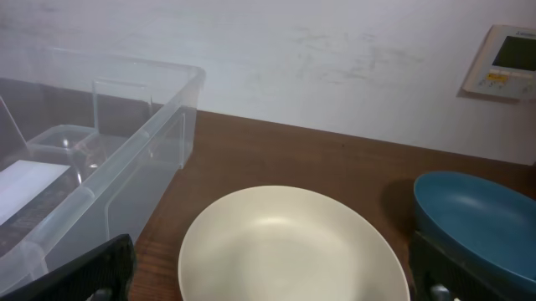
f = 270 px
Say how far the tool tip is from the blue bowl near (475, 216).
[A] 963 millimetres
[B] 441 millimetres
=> [B]
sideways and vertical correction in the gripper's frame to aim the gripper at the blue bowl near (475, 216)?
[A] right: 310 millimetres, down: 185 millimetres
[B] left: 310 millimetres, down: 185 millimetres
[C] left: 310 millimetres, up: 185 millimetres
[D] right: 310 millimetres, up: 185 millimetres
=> [A]
